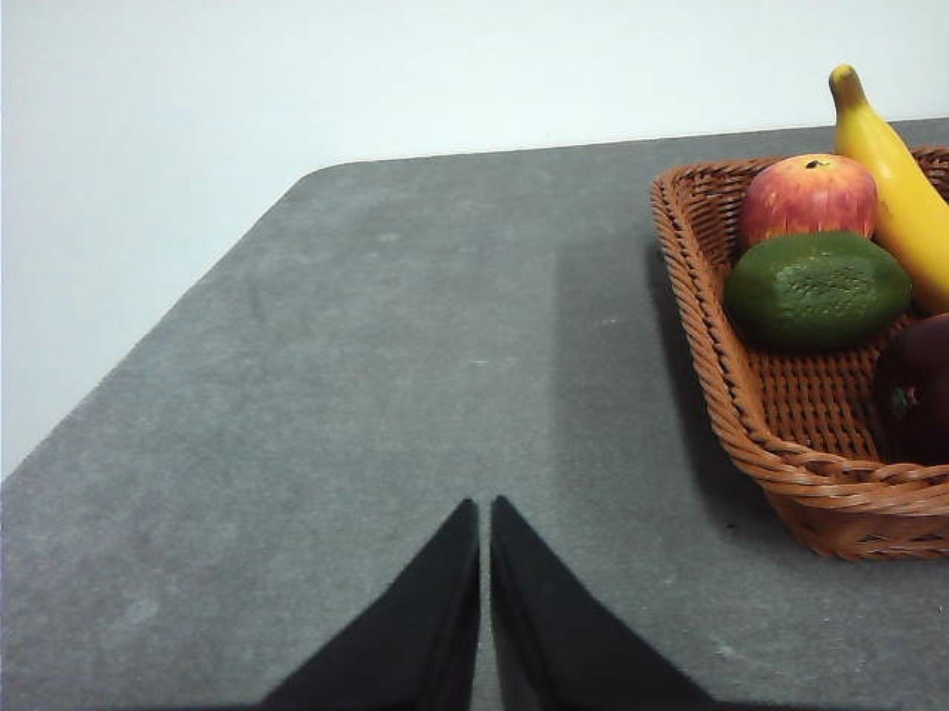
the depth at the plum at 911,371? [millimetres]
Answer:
273 millimetres or so.
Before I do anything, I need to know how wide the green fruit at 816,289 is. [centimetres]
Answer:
5.8 centimetres, roughly.
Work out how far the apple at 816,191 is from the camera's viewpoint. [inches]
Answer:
I'd estimate 14.4 inches.
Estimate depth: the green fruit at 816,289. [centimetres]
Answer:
The camera is 32.9 centimetres from the green fruit at 816,289.
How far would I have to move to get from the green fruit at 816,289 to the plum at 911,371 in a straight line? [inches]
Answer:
About 2.7 inches apart.
